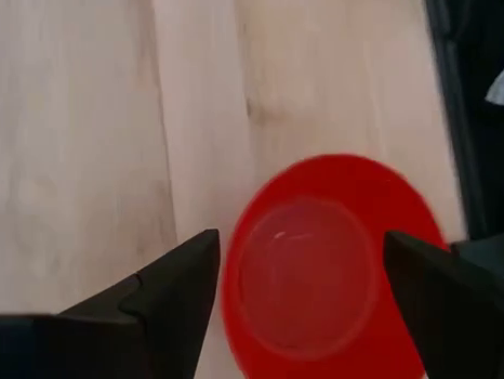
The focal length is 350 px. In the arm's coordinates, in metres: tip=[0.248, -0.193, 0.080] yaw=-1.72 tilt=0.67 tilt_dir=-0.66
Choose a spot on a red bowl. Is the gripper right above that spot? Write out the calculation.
Red bowl: pixel (326, 264)
Spot straight below the gripper: (234, 255)
Offset right in the picture ≈ 0.056 m
Offset up in the picture ≈ -0.005 m
Picture right, in the arm's axes = (cos(yaw), sin(yaw)) = (cos(-1.72), sin(-1.72)) = (-0.149, -0.989)
Picture up, in the arm's axes = (-sin(yaw), cos(yaw)) = (0.989, -0.149)
Move = offset right × picture right + offset up × picture up = 0.056 × (-0.149, -0.989) + (-0.005) × (0.989, -0.149) = (-0.013, -0.055) m
New position = tip + move = (0.248, -0.193) + (-0.013, -0.055) = (0.235, -0.248) m
Distance to move = √((-0.013)² + (-0.055)²) = 0.057 m
Lined up (within 0.02 m)? 0.057 ≥ 0.02, so no
